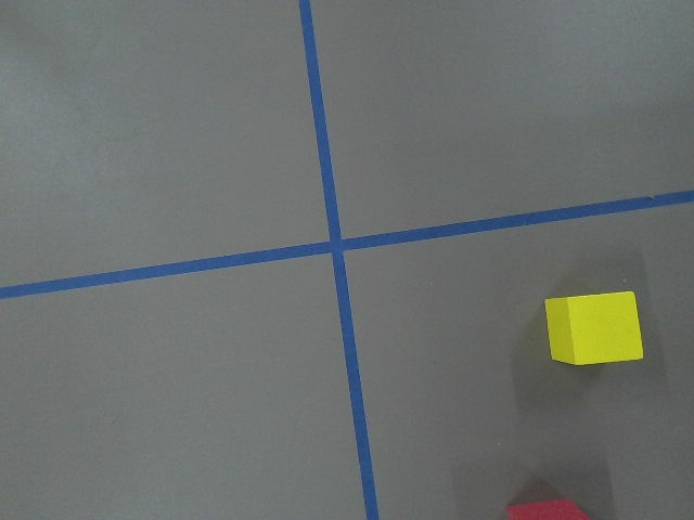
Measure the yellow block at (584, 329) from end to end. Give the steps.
True size ≈ 6.3 cm
Endpoints: (549, 333), (637, 324)
Size in the image = √((637 - 549)² + (333 - 324)²) = 88 px
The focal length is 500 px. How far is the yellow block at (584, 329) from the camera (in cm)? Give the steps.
Depth = focal length · true size / size in the image = 500 · 6.3 / 88 = 35.8 cm
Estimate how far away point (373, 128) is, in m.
0.436
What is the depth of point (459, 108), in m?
0.434
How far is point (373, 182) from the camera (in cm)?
43.2
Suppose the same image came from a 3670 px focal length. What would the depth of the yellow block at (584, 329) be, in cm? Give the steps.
Depth = focal length · true size / size in the image = 3670 · 6.3 / 88 = 262.7 cm
